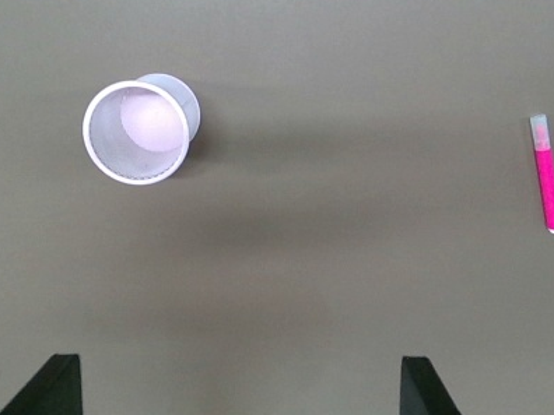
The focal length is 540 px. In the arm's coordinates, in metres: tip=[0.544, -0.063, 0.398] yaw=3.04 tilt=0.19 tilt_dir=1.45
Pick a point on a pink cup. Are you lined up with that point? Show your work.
Pink cup: pixel (140, 132)
Going straight down, the gripper lands at: (267, 114)
Gap right in the picture ≈ -0.127 m
Gap up in the picture ≈ -0.012 m
Picture right, in the arm's axes = (cos(yaw), sin(yaw)) = (cos(3.04), sin(3.04)) = (-0.995, 0.101)
Picture up, in the arm's axes = (-sin(yaw), cos(yaw)) = (-0.101, -0.995)
Move = gap right * picture right + gap up * picture up = -0.127 * (-0.995, 0.101) + (-0.012) * (-0.101, -0.995) = (0.128, -0.001) m
Goal = tip + move = (0.544, -0.063) + (0.128, -0.001) = (0.672, -0.064) m
Length of the move = sqrt(0.128^2 + (-0.001)^2) = 0.128 m
Lined up (within 0.02 m)? 0.128 >= 0.02, so no
